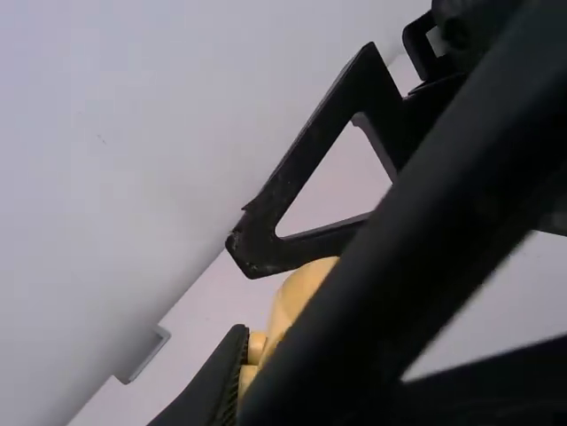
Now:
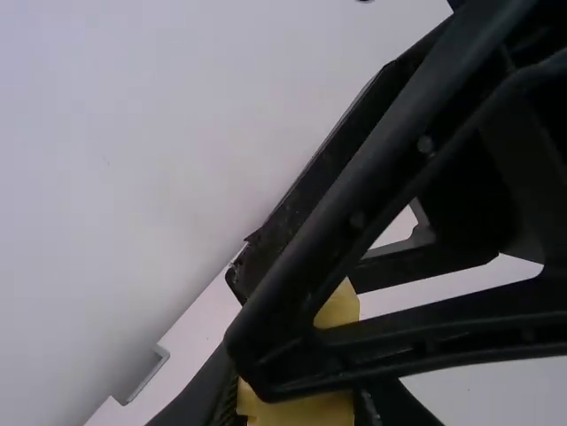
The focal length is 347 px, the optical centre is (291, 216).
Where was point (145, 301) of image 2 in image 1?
[145, 282]
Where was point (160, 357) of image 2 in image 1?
[161, 337]
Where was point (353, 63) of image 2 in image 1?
[354, 40]
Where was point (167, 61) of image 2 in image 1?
[162, 37]
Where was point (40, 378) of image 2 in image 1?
[42, 358]
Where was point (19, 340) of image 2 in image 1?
[19, 321]
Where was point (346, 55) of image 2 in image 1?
[347, 32]
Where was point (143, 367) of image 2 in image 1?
[145, 348]
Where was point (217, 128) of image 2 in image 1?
[214, 107]
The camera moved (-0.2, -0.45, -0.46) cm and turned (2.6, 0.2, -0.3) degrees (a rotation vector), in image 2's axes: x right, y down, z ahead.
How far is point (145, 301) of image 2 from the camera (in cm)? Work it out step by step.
In image 1: (145, 282)
Lens distortion: small
Without the rotation = (145, 282) rotated by (-2.6, -0.2, 0.3) degrees = (142, 298)
Shift in x = 142 - 145 = -3 px, too small to triangulate
Estimated depth ≈ 41.3 cm
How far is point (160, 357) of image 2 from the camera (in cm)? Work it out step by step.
In image 1: (161, 337)
Lens distortion: small
Without the rotation = (161, 337) rotated by (-2.6, -0.2, 0.3) degrees = (157, 354)
Shift in x = 157 - 160 = -3 px, too small to triangulate
Estimated depth ≈ 39.5 cm
